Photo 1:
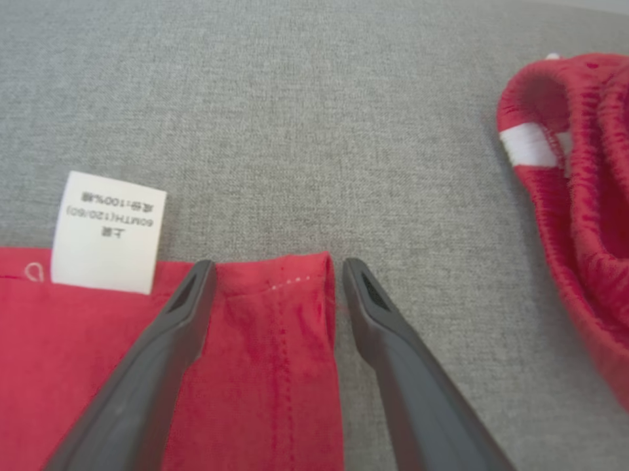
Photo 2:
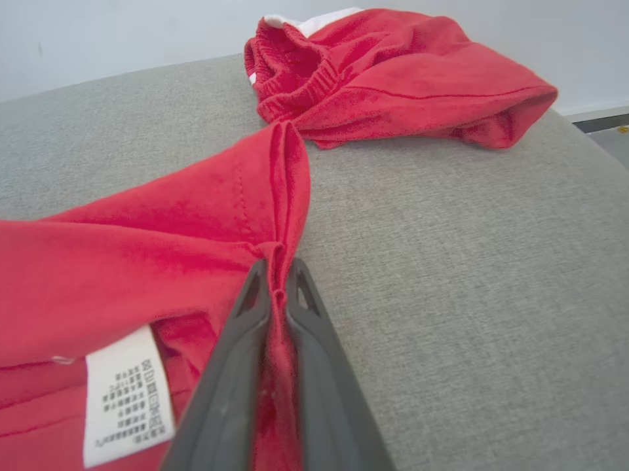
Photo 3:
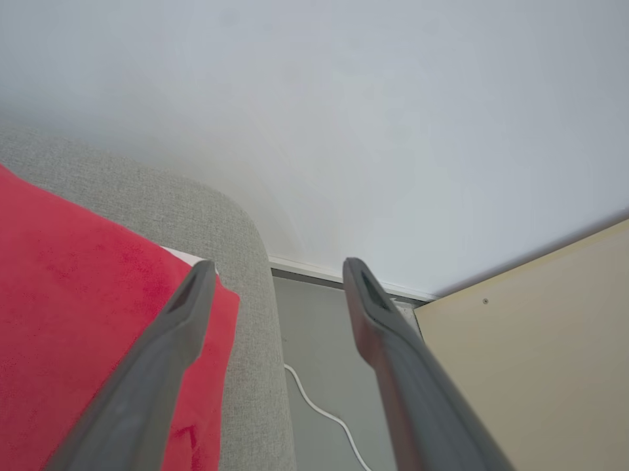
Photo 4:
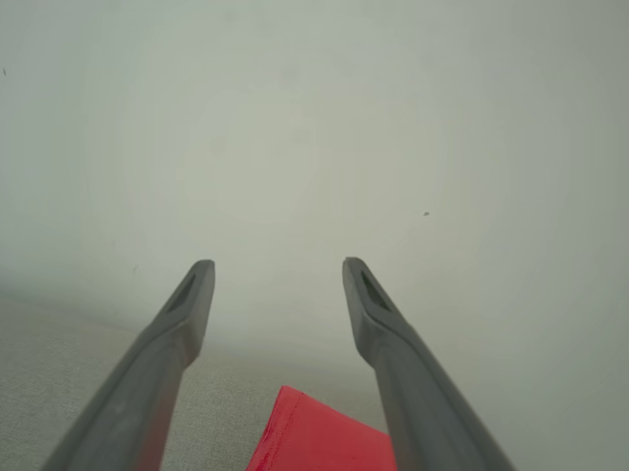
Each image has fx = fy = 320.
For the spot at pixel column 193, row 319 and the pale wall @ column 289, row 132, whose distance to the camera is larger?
pale wall @ column 289, row 132

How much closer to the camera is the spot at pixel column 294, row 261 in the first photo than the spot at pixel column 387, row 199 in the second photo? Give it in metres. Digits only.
0.078

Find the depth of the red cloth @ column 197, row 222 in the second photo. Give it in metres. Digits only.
0.134

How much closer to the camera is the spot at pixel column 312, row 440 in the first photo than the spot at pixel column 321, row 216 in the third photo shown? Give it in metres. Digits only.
0.419

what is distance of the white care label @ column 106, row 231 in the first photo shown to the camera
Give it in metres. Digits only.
0.090

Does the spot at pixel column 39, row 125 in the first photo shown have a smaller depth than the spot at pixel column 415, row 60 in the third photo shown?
yep

